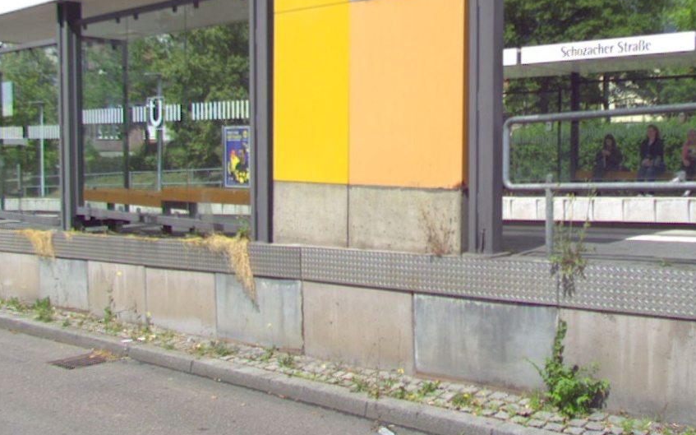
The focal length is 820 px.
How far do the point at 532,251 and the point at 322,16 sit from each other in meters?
2.42

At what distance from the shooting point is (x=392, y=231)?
5.95 metres

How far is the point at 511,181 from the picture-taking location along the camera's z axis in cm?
523

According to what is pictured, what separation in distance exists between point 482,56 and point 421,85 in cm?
55

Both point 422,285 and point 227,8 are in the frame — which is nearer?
point 422,285

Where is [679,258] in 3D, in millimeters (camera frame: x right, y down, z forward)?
(1894, 229, 4560)

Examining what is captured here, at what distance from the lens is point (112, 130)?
32.4 feet

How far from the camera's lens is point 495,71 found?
521 centimetres

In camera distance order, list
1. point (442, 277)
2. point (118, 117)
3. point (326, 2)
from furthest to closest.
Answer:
1. point (118, 117)
2. point (326, 2)
3. point (442, 277)

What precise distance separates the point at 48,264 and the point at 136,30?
3.63 metres

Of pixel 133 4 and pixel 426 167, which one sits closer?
pixel 426 167

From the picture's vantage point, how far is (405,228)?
229 inches

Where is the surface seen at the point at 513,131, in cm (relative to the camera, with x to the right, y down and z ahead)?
(106, -53, 513)

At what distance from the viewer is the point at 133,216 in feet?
28.6

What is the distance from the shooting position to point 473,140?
536 centimetres

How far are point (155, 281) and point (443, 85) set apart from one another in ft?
12.9

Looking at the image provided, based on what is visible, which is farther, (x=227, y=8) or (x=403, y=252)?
(x=227, y=8)

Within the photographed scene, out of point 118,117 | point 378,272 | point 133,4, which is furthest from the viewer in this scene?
point 133,4

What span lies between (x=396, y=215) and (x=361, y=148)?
587 millimetres

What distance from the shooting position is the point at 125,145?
1007 cm

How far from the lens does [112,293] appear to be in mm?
8786

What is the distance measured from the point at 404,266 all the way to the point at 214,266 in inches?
91.0

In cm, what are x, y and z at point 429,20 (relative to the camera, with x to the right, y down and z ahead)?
(56, -131, 556)
